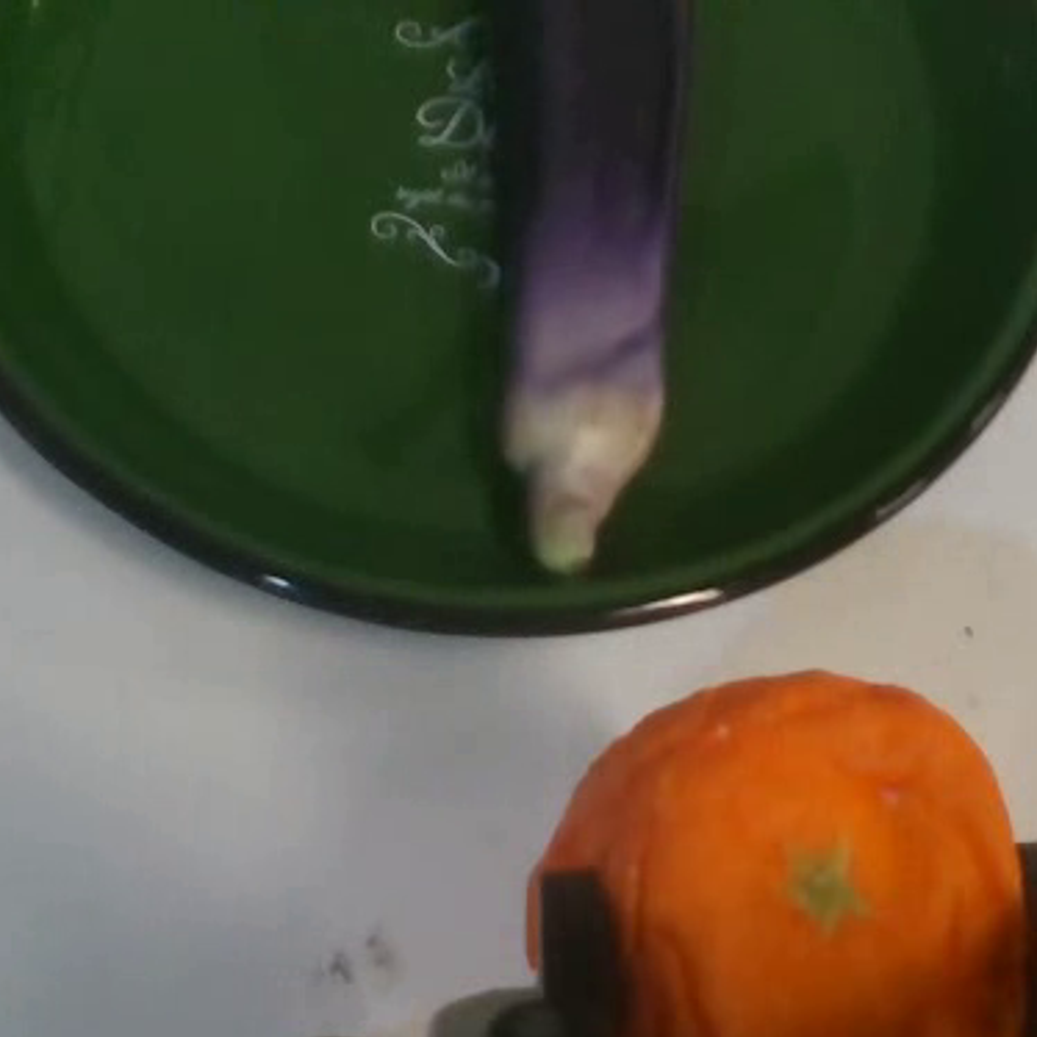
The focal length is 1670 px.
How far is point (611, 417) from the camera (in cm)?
29.5
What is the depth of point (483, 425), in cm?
31.6
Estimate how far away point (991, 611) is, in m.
0.32
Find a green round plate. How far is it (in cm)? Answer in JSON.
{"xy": [142, 278], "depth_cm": 31.9}
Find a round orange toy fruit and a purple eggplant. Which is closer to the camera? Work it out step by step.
Round orange toy fruit: at (811, 919), depth: about 16.5 cm
Purple eggplant: at (589, 250), depth: about 30.0 cm
Compare the depths: 16.5 < 30.0
Answer: round orange toy fruit
